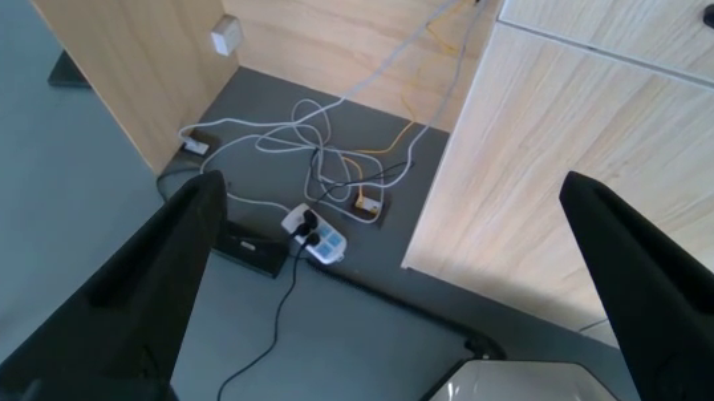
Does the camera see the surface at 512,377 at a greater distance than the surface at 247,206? No.
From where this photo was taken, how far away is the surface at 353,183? 114.5 cm.
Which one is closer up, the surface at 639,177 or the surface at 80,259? The surface at 639,177.
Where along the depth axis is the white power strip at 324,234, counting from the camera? 107.2 cm.
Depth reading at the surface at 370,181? 115.3 cm.
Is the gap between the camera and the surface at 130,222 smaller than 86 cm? No.
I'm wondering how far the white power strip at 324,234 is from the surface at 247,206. 21.0 cm.
